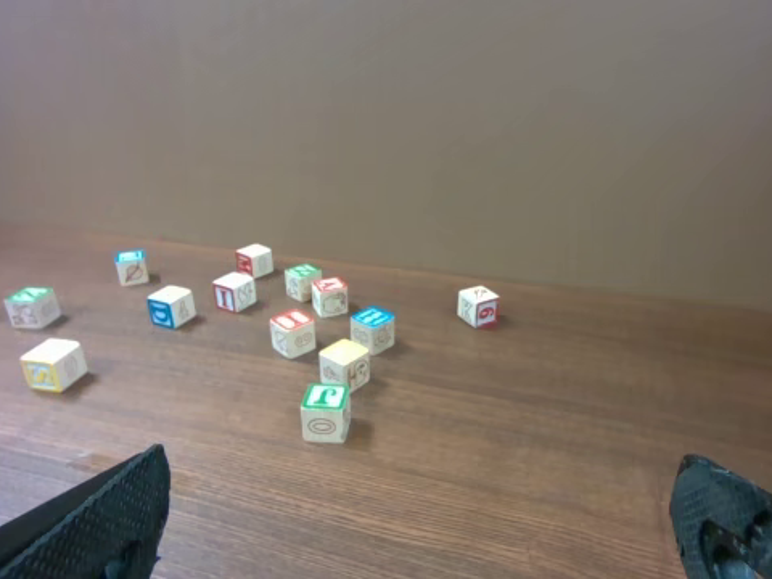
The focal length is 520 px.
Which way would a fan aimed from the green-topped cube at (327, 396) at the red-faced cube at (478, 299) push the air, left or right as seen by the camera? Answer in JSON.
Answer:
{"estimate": "right"}
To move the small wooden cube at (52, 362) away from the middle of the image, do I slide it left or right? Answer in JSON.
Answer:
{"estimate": "left"}
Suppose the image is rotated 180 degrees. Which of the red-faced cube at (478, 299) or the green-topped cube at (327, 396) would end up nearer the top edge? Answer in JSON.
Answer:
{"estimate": "the green-topped cube"}
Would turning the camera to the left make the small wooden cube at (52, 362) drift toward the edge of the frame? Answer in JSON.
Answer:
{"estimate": "no"}
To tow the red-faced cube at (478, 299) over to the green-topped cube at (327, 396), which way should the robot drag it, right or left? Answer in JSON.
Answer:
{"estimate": "left"}
